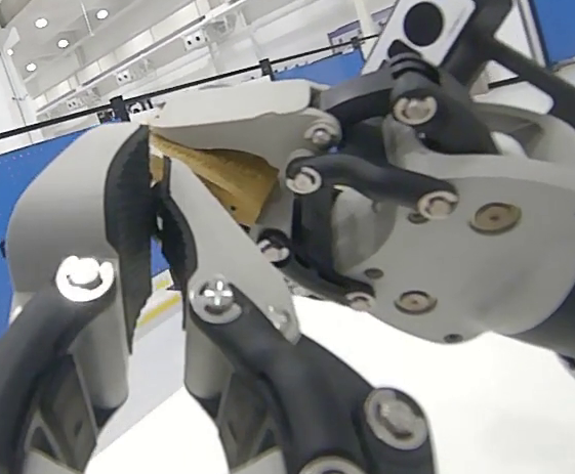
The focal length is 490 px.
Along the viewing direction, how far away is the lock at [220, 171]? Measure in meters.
0.172 meters
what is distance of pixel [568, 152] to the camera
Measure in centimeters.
17.8 centimeters
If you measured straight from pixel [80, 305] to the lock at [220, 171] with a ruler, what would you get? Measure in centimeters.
9.2 centimeters
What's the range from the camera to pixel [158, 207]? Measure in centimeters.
12.9 centimeters
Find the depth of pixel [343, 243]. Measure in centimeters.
18.6 centimeters
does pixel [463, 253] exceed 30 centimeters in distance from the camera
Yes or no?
No
